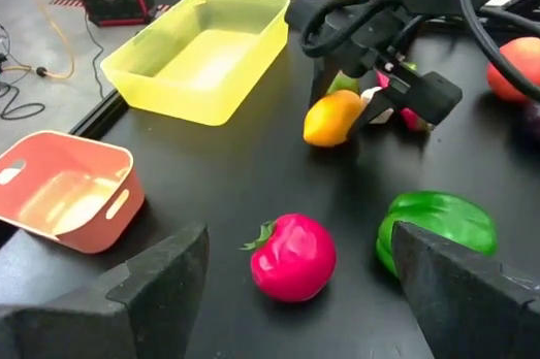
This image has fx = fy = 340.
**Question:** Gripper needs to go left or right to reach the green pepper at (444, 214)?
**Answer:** Hmm, right.

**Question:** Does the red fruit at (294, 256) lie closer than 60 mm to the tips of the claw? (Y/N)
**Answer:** N

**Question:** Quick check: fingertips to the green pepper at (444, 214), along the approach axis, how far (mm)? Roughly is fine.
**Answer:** 128 mm from the fingertips.

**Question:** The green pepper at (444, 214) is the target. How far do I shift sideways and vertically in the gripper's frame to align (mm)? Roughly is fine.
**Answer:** Shift 118 mm right and 56 mm down.

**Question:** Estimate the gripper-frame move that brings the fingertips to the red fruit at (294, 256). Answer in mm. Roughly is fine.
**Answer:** Move 6 mm right, 83 mm down and 113 mm forward.

